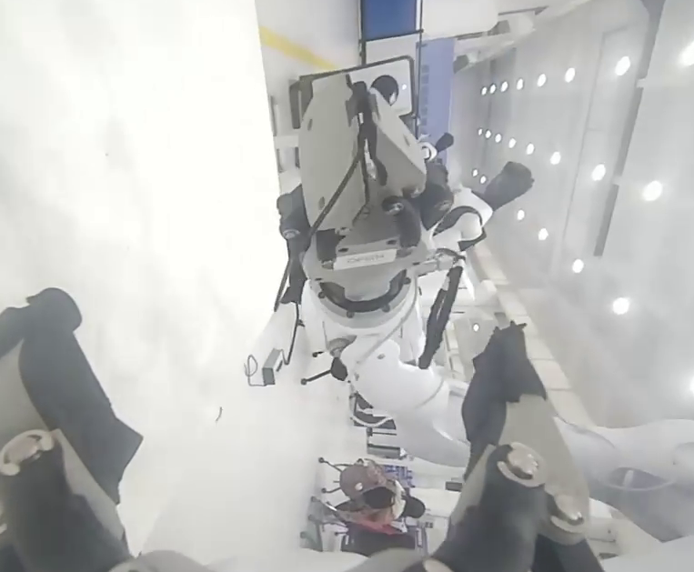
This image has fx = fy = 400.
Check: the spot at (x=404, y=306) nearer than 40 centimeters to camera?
Yes
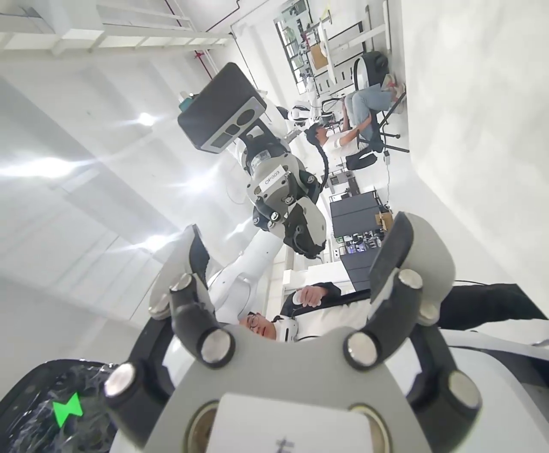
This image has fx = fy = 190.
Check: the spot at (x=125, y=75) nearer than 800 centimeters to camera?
Yes
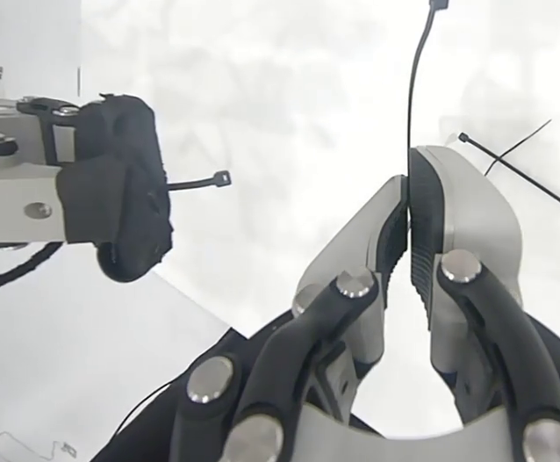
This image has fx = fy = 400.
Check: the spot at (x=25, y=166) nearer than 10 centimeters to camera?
No
